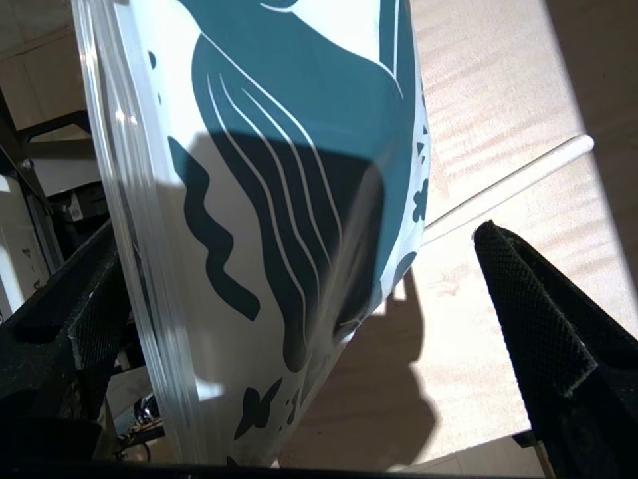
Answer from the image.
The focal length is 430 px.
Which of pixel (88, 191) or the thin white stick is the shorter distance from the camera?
the thin white stick
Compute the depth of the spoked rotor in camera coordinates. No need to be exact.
not visible
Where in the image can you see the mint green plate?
mint green plate not visible
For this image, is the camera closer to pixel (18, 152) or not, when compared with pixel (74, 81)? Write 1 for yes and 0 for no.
1
